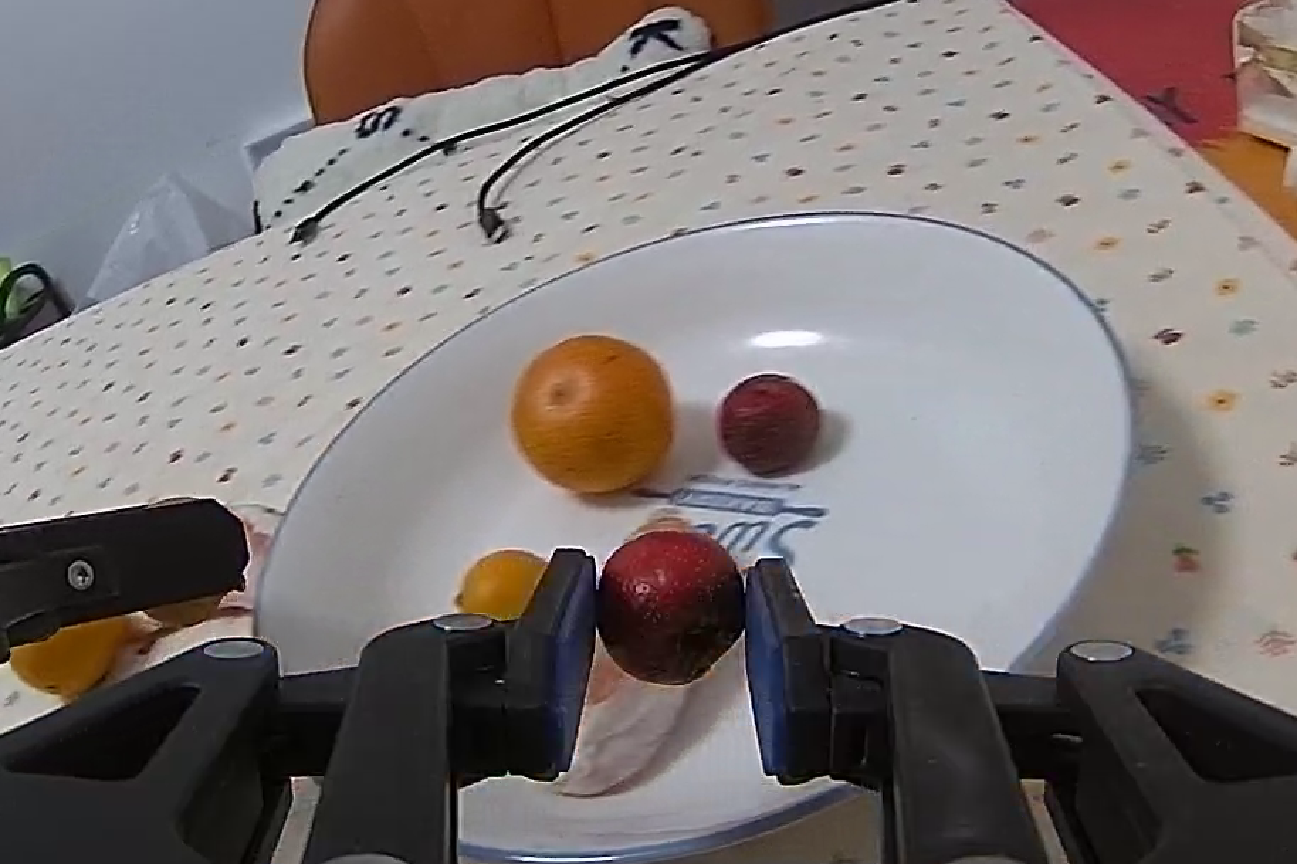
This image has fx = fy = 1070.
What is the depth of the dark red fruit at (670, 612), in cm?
13.8
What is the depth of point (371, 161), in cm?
90.7
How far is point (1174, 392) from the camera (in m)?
0.249
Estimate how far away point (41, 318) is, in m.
1.748
